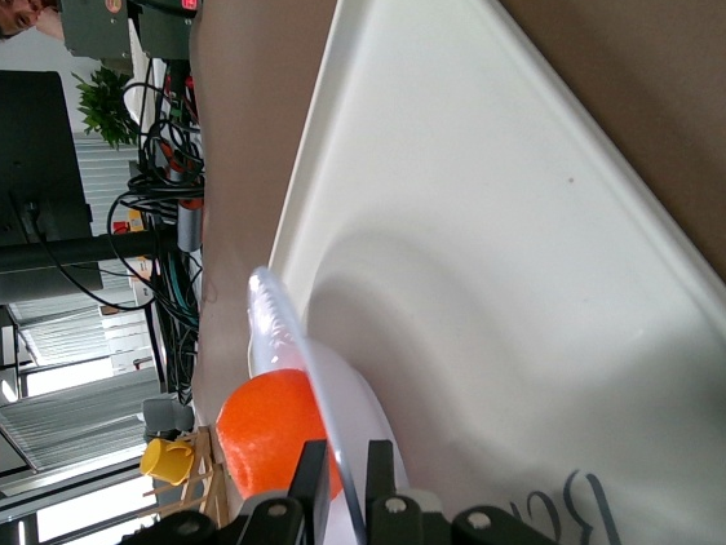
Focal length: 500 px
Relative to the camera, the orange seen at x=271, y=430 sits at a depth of 22.6 cm.
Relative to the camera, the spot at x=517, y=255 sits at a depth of 14.3 cm.
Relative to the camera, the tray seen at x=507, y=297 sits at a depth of 14.9 cm.
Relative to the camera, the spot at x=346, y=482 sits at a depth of 14.6 cm.
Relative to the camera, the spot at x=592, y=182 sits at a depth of 11.6 cm.
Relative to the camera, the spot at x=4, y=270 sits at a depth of 75.7 cm.
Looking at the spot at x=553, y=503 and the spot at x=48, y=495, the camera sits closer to the spot at x=553, y=503.
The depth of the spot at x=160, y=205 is 67.1 cm.
